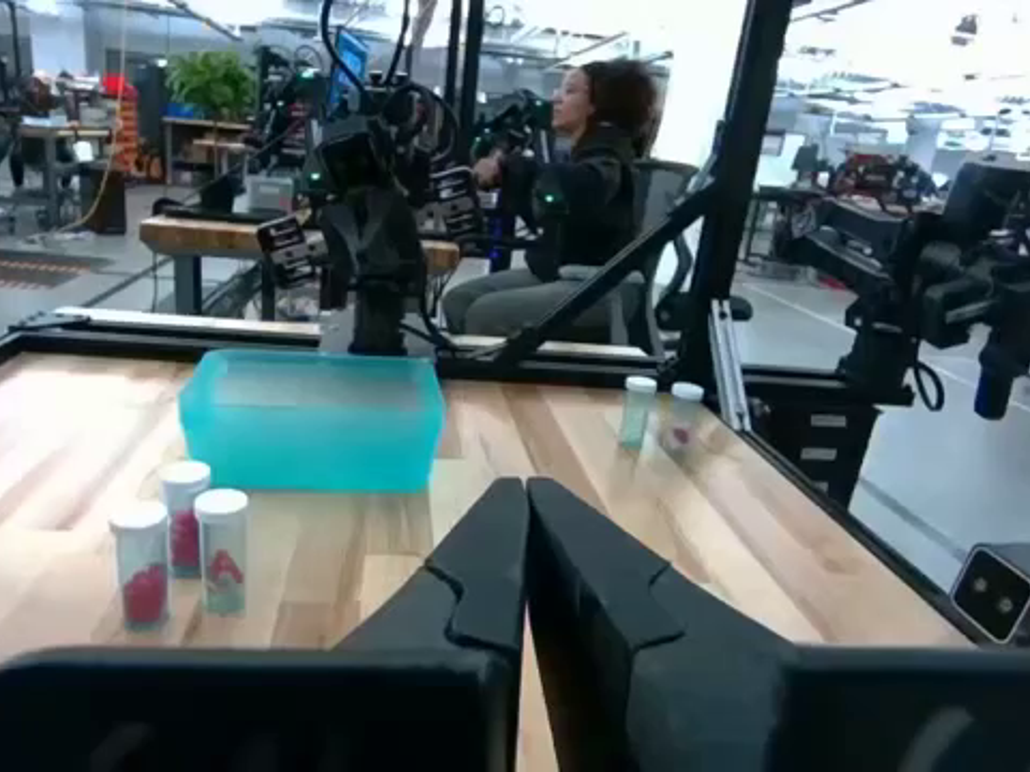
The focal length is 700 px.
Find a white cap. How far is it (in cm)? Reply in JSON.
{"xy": [222, 502], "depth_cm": 36.0}
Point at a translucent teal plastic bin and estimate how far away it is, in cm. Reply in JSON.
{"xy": [303, 419], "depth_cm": 48.4}
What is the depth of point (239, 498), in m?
0.366
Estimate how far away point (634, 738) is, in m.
0.061
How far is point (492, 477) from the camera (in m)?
0.559
